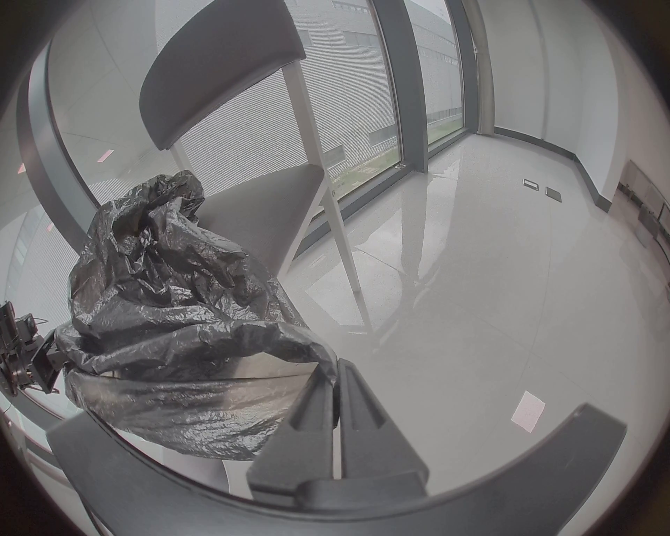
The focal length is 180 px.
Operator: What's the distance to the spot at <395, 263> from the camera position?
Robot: Roughly 0.643 m
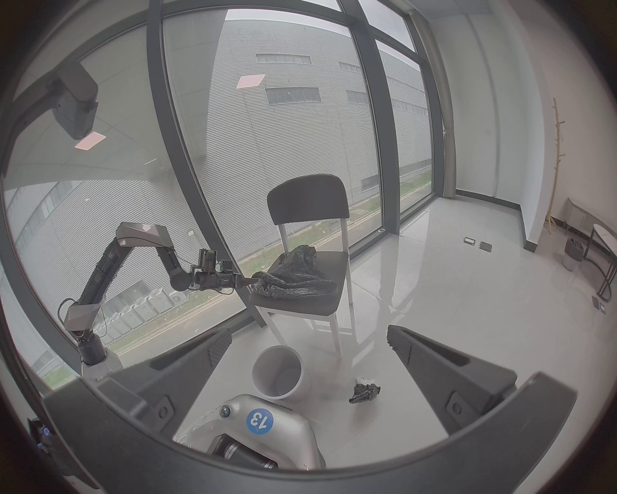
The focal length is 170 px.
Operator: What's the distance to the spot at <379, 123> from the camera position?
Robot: Roughly 1.141 m
